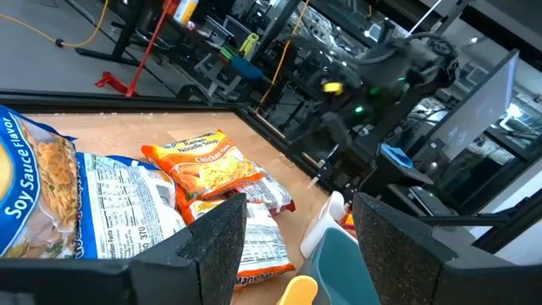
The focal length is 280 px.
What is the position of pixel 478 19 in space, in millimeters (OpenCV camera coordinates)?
(1992, -1321, 2628)

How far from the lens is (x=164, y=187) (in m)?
0.305

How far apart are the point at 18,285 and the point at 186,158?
347mm

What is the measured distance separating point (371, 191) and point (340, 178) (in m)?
0.516

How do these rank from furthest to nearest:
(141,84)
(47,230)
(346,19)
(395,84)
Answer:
(346,19)
(141,84)
(395,84)
(47,230)

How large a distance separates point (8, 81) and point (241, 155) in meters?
1.863

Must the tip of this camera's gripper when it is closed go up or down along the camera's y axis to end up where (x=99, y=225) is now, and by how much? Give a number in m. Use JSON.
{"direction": "down", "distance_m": 0.039}

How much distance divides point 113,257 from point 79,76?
2290 mm

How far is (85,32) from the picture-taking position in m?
2.642

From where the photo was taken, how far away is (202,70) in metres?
2.850

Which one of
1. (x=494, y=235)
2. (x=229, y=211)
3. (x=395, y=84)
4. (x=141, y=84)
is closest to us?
(x=229, y=211)

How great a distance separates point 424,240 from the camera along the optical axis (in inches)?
2.62

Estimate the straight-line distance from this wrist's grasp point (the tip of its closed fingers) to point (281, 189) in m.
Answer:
0.377

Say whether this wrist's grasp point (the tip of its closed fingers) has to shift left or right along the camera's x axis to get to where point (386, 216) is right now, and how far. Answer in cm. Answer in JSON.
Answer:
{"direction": "right", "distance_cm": 2.4}

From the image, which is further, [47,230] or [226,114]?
[226,114]

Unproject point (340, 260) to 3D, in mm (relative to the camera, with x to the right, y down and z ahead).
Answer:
(96, 150, 389)

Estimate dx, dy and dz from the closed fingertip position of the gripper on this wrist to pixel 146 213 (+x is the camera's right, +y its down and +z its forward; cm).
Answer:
(-13.1, 3.6, 15.0)

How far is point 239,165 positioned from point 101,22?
337.8 cm

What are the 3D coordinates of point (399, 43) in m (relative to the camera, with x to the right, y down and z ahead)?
(0.182, -0.161, 0.393)

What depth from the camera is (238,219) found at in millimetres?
89

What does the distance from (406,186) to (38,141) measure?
4.121ft

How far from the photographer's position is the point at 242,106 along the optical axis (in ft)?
2.827

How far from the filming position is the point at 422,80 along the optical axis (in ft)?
1.388

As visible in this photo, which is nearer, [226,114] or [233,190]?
[233,190]

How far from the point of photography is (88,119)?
1.235ft

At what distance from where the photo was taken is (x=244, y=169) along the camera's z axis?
419 mm

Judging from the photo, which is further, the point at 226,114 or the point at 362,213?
the point at 226,114
